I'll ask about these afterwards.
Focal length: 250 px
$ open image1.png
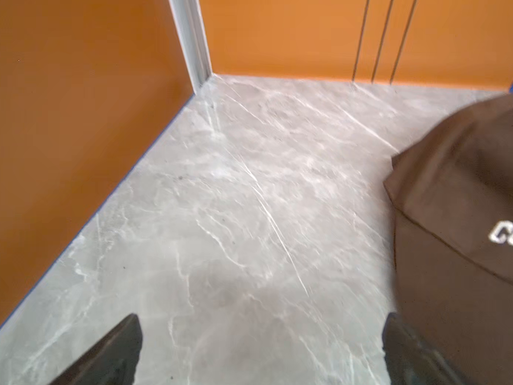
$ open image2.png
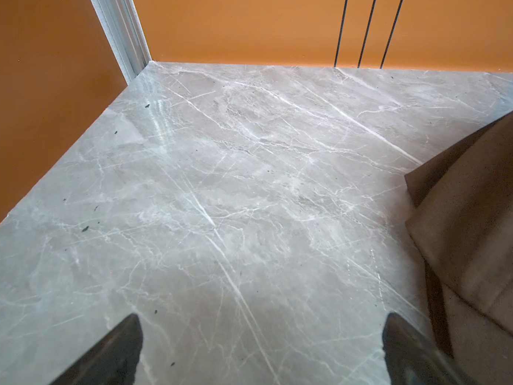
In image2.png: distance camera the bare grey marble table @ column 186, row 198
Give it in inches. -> 8.9 inches.
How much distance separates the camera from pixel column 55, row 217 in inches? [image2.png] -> 8.7 inches.
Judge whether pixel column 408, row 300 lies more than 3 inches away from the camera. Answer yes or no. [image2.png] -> Yes.
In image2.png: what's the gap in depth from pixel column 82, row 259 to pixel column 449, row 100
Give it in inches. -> 4.2 inches.
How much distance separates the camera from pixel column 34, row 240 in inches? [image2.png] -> 8.2 inches.
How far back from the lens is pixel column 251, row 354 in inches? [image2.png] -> 5.9 inches.
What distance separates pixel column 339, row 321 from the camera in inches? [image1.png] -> 8.5 inches.
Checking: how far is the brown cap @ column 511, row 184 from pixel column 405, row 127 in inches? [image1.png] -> 8.8 inches.
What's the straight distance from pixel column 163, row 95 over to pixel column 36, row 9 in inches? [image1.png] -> 8.7 inches.
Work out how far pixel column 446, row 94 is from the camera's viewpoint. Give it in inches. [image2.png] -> 12.2 inches.
